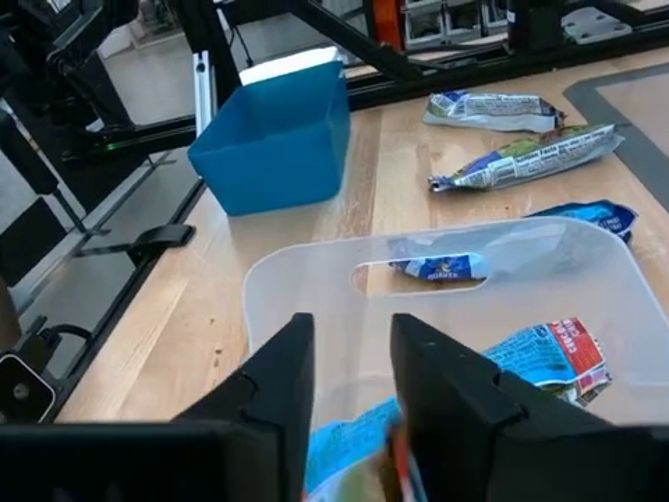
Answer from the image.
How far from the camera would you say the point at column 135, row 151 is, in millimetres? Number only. 612
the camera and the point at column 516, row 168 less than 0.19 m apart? No.
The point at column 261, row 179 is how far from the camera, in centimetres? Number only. 37.4
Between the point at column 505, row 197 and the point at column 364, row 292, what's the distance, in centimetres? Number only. 12.8
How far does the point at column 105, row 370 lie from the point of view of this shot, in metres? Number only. 0.284
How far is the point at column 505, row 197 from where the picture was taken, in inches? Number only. 12.9
